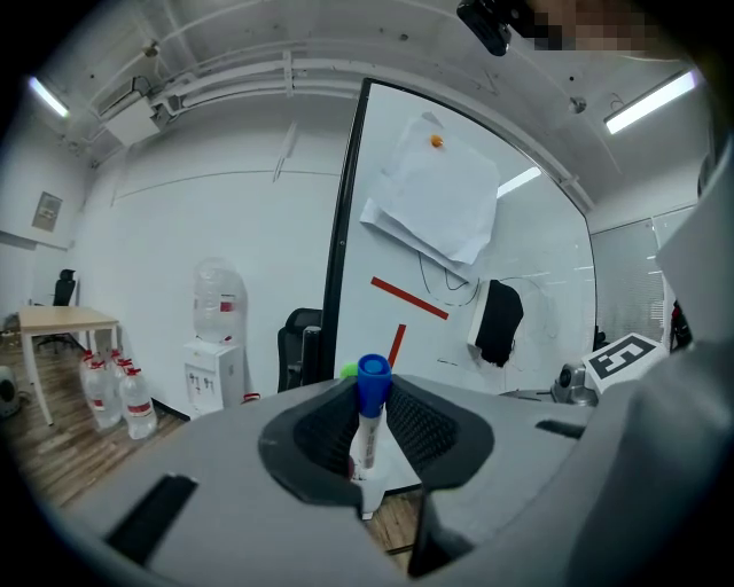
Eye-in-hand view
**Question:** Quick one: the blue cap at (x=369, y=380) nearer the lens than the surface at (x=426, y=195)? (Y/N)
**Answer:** Y

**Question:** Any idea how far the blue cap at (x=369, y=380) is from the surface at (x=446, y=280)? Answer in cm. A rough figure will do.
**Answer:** 21

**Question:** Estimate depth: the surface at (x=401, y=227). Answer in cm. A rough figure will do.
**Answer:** 23

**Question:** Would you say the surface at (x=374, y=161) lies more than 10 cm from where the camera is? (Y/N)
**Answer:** Y

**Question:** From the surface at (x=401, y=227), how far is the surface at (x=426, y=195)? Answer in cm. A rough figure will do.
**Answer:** 8

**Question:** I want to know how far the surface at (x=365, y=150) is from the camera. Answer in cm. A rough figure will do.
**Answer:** 24

